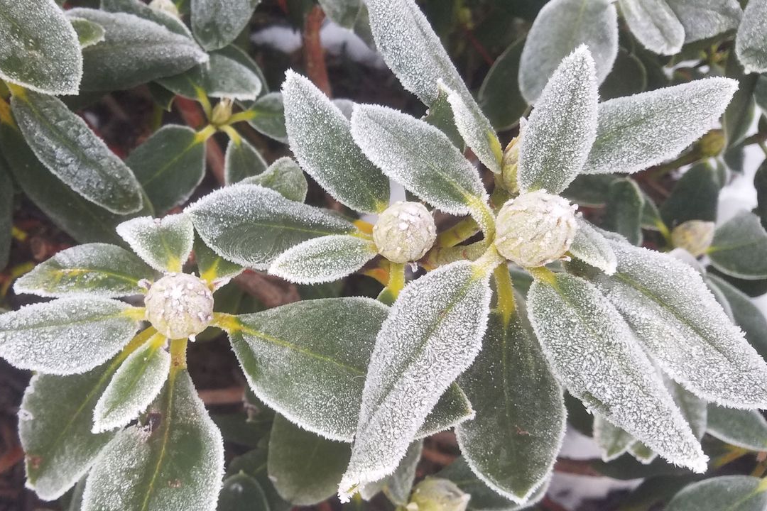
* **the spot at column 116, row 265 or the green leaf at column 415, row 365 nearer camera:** the green leaf at column 415, row 365
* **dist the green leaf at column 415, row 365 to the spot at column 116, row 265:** 0.133m
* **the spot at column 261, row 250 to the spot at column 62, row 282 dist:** 0.072m
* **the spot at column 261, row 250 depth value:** 0.287m
